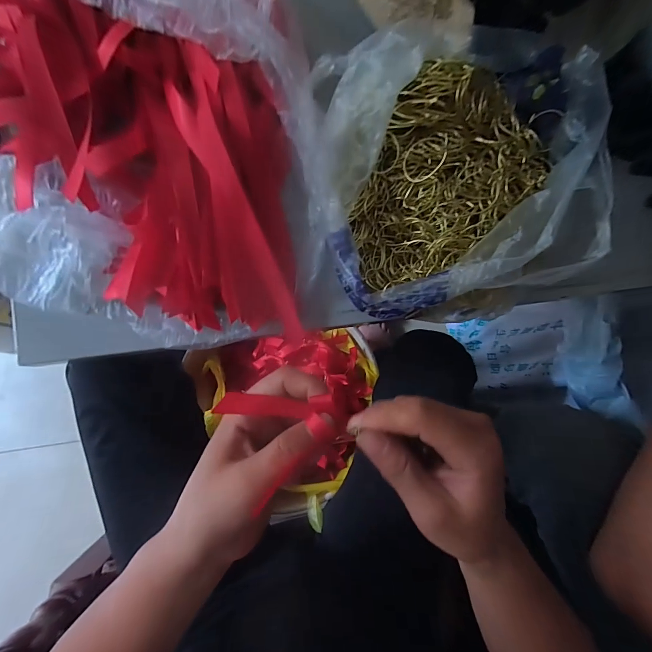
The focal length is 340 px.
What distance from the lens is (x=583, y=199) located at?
0.870 ft

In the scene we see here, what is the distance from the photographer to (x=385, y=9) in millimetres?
304

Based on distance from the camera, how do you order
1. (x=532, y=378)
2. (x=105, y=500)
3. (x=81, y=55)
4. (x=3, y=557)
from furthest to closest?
1. (x=3, y=557)
2. (x=532, y=378)
3. (x=105, y=500)
4. (x=81, y=55)

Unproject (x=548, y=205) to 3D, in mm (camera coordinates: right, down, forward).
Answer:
(154, -82, 236)

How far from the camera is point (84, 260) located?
26.5cm

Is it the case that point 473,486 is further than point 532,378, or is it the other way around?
point 532,378

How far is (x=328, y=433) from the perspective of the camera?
18.5cm

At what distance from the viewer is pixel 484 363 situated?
2.324 ft

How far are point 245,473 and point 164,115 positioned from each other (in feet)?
0.86

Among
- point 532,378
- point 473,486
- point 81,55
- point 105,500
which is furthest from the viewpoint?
point 532,378

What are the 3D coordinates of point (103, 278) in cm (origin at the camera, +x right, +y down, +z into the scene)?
(-17.4, -3.5, 27.2)

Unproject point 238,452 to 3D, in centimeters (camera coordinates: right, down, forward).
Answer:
(-5.0, 7.3, 18.9)

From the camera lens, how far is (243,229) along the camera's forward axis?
26.4 centimetres

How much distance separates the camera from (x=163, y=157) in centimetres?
26.0

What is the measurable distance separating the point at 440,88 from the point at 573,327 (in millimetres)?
398

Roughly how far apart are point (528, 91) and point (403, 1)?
0.410 feet

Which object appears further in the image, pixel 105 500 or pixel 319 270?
pixel 105 500

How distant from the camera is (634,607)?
0.932 feet

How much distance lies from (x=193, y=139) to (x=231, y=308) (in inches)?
4.98

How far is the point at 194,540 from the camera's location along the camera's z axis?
17.1 cm

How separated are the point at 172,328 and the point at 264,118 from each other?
0.18m

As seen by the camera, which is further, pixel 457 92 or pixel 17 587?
pixel 17 587

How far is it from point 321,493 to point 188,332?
31.5cm
